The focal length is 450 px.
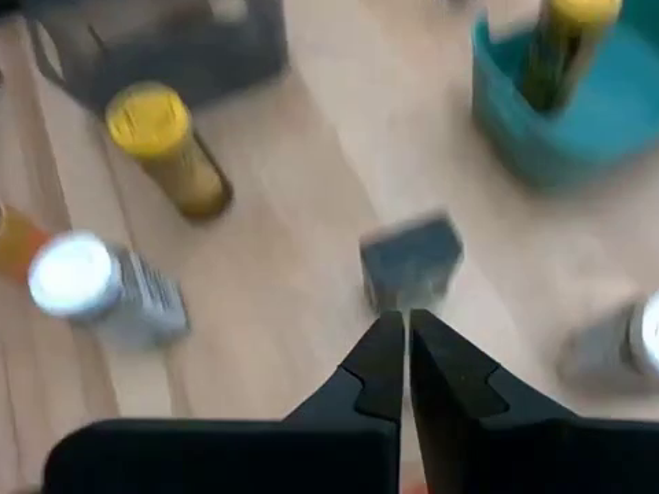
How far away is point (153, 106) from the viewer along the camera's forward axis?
283 millimetres

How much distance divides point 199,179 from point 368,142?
0.146 metres

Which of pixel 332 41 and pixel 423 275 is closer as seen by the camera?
pixel 423 275

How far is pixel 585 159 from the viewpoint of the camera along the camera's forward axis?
0.285m

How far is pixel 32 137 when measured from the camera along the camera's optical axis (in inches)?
16.76

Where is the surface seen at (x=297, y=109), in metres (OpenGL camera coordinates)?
(-0.029, 0.125, -0.405)

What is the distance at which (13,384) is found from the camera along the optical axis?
0.339 meters

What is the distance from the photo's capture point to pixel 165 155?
284 millimetres

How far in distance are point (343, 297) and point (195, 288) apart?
11.6 centimetres

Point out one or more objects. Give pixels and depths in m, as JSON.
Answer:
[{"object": "blurred grey block", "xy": [409, 264], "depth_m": 0.253}]

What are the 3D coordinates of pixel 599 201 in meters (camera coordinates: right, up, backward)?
(0.215, 0.037, -0.337)

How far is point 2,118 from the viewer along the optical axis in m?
0.439

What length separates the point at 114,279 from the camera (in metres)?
0.253

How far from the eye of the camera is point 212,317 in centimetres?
34.0

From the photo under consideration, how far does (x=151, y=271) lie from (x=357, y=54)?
10.76 inches

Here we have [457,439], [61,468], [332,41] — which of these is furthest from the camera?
[332,41]

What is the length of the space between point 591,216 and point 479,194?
0.287 ft

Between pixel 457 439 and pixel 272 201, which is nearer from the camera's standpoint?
pixel 457 439
